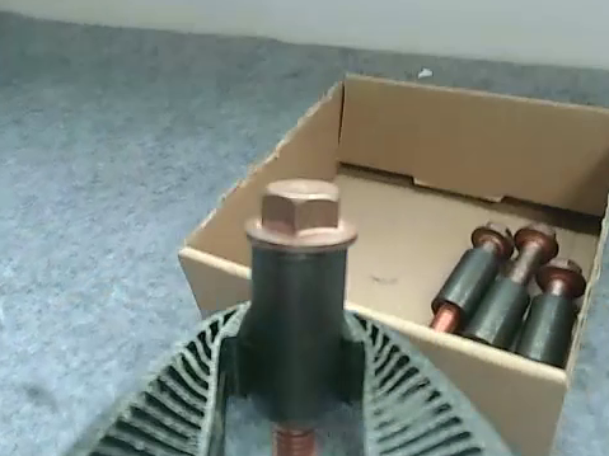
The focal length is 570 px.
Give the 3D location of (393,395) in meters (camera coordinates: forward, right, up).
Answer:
(0.095, 0.015, -0.028)

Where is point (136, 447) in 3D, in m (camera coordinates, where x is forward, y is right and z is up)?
(0.084, -0.024, -0.031)

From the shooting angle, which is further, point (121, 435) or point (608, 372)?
point (608, 372)

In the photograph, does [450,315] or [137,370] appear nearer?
[450,315]

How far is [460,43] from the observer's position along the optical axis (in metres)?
0.434

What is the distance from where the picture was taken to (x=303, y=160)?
306 mm

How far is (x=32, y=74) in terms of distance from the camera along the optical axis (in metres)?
0.526

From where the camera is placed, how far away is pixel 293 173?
0.299m

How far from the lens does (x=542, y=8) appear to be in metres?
0.391

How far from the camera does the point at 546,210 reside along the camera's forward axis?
0.293 m

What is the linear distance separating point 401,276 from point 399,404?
18.5 cm

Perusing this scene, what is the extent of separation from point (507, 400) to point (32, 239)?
0.277 metres

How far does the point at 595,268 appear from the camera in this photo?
0.662 ft

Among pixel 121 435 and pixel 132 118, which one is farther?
pixel 132 118

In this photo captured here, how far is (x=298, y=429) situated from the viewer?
112 mm

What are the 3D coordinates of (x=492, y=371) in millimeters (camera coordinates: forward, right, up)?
(180, 59, -45)

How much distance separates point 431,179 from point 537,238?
0.072 metres

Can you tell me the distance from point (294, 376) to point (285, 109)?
0.327 metres

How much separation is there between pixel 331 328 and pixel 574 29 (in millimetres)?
372

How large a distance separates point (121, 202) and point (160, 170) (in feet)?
0.114

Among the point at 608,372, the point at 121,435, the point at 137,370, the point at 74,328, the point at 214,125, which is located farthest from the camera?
the point at 214,125

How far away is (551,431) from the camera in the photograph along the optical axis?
7.32 inches

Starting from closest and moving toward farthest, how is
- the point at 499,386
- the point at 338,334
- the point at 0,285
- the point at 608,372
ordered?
1. the point at 338,334
2. the point at 499,386
3. the point at 608,372
4. the point at 0,285
